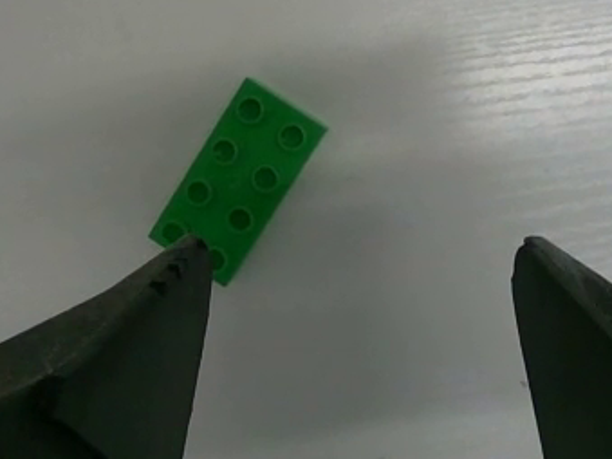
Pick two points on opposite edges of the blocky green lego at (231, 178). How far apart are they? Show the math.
Actual size ≈ 3.0 cm
Opposite edges: (197, 157), (277, 207)
Size in the image = √((277 - 197)² + (207 - 157)²) = 94 px
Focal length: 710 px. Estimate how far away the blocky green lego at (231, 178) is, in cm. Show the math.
Depth = focal length × actual size / size in the image = 710 × 3.0 / 94 = 22.7 cm
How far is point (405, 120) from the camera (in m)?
0.237
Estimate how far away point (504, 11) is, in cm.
23.3
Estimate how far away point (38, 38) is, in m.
0.242
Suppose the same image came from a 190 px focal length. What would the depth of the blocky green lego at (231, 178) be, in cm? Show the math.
Depth = focal length × actual size / size in the image = 190 × 3.0 / 94 = 6.1 cm
